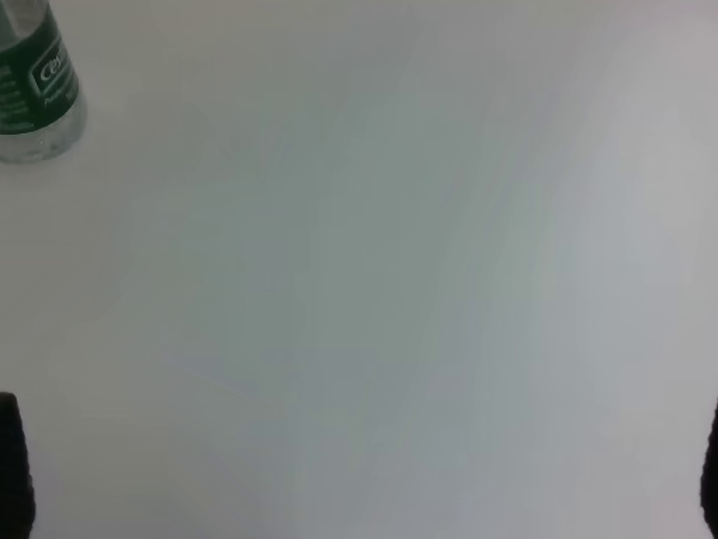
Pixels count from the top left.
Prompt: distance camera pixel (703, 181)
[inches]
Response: ~17.5 inches

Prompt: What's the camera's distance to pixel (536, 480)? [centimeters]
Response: ~34.9 centimeters

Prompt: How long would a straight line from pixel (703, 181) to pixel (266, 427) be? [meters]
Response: ~0.259 meters

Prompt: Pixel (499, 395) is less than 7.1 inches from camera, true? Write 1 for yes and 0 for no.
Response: 0

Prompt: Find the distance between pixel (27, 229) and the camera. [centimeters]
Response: ~41.5 centimeters

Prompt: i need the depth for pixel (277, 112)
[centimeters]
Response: ~46.5 centimeters

